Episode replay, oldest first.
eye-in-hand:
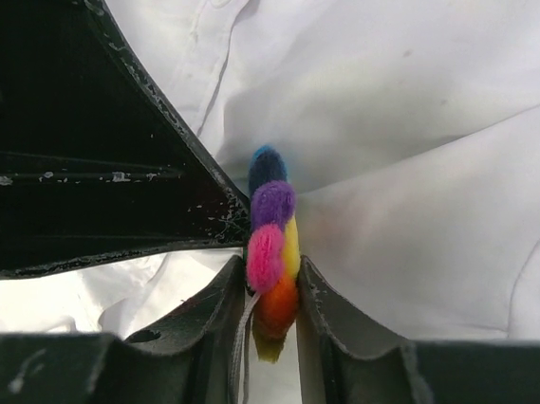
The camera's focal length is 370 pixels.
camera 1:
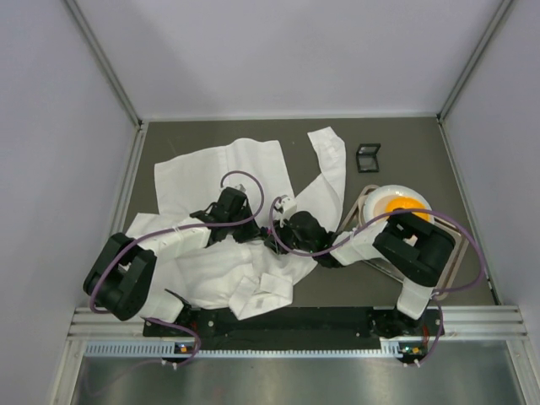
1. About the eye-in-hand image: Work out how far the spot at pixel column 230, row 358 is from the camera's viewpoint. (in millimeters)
96
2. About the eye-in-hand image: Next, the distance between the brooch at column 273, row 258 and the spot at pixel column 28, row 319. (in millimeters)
179
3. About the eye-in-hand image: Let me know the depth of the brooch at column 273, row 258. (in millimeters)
105
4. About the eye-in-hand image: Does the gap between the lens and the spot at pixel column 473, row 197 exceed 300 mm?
no
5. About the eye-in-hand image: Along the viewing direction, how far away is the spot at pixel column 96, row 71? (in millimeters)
87
